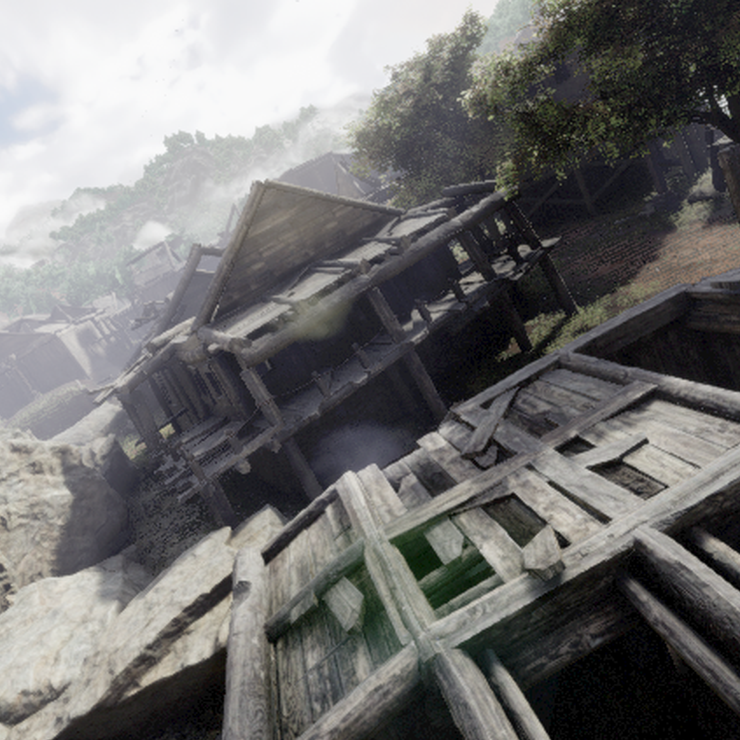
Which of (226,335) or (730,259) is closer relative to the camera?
(226,335)

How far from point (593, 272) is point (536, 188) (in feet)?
42.6

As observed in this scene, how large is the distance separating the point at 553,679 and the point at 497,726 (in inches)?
161

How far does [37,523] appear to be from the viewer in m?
16.7

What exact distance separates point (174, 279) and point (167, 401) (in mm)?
35586

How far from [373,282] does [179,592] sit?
32.3 feet

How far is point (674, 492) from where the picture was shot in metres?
5.74

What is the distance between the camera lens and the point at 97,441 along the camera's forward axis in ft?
83.6

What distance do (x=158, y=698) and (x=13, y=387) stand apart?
5594 centimetres

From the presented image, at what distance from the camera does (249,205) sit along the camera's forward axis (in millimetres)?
17247

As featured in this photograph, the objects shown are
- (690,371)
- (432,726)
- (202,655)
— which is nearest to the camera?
(432,726)

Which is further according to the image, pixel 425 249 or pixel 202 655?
pixel 425 249

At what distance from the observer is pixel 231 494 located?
19418 mm

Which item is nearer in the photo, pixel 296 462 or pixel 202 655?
pixel 202 655

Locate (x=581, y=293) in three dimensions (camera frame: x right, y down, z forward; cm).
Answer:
(807, -297, 2220)

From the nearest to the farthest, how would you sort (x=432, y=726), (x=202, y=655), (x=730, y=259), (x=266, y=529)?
1. (x=432, y=726)
2. (x=202, y=655)
3. (x=266, y=529)
4. (x=730, y=259)

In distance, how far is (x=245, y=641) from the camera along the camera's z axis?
6989 mm

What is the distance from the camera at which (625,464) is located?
672 centimetres

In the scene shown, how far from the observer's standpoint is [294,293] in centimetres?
1647

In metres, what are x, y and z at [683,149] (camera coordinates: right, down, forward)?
(14.84, -10.53, 27.92)

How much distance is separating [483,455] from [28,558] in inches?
593

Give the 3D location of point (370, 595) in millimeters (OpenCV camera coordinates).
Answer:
(-20, 2748, 6805)

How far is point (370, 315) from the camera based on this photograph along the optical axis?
62.3ft
